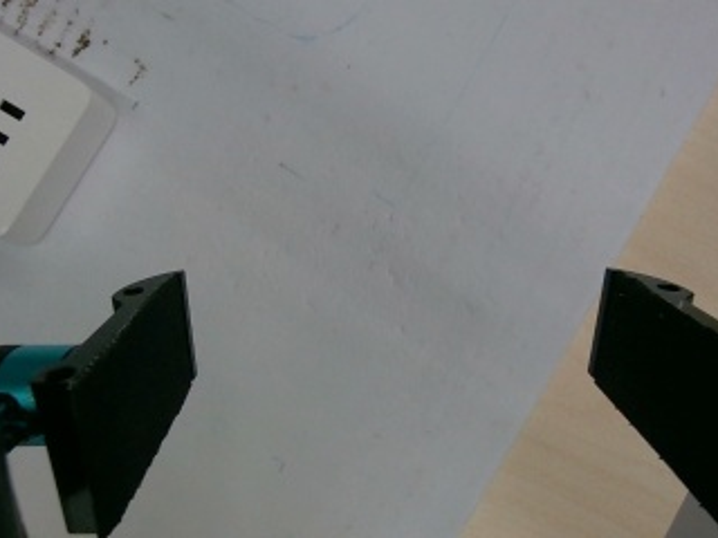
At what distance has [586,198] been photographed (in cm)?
27.5

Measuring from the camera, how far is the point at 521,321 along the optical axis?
26.8cm

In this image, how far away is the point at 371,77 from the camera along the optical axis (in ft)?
0.87

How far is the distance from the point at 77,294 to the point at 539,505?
27.2 cm

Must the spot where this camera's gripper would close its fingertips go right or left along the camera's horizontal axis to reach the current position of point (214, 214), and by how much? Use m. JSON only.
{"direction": "left", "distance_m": 0.081}

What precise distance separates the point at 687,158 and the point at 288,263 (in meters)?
0.23

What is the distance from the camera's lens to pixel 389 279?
26.2 cm

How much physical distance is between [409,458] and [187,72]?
237mm

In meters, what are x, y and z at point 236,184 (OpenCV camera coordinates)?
(-0.065, -0.045, 0.257)

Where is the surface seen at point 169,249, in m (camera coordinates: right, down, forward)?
(-0.100, -0.010, 0.253)

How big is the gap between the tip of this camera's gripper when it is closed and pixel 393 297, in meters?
0.15

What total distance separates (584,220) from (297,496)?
0.21 m

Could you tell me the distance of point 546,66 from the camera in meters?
0.28

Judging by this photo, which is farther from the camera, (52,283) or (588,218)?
(588,218)

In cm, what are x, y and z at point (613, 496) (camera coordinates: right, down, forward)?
(14.0, 12.6, 27.3)

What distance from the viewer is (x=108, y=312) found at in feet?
0.82

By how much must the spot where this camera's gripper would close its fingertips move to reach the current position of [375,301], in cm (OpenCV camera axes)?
(0.4, 1.1, 14.8)

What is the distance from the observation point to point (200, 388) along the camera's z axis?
9.90 inches

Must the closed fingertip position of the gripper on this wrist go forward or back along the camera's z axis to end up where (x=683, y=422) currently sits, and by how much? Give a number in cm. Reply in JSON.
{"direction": "back", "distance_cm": 3.0}

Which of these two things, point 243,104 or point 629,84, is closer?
point 243,104

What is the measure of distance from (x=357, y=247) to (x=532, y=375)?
11.7cm

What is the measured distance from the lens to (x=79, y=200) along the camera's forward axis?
0.25 meters

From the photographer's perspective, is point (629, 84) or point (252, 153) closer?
point (252, 153)

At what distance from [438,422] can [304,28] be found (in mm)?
225

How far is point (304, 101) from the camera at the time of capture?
26.2 cm
